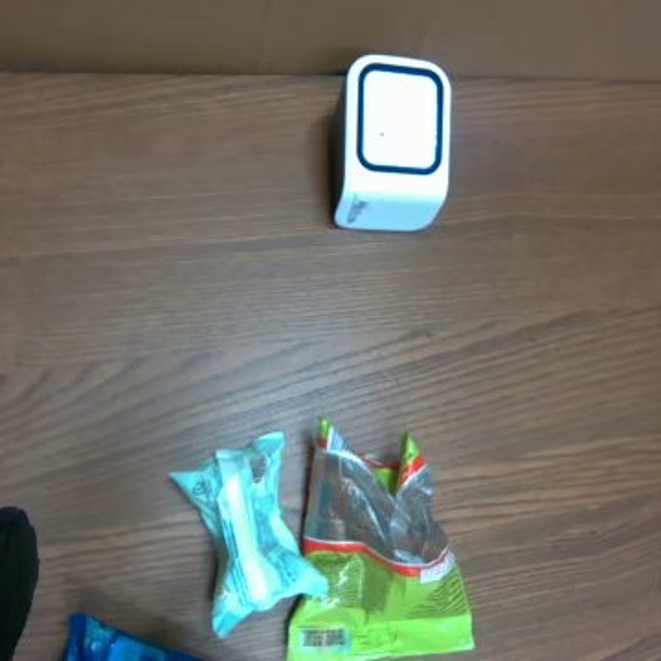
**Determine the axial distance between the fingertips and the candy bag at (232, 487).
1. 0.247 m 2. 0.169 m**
1. 0.247 m

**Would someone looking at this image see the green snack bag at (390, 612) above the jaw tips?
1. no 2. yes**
1. no

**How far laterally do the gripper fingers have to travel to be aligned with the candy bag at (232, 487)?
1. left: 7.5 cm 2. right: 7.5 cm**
1. left: 7.5 cm

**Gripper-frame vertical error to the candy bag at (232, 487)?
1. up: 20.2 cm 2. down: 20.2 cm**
2. down: 20.2 cm

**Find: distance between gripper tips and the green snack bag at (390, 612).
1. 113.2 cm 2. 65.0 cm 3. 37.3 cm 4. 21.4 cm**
3. 37.3 cm

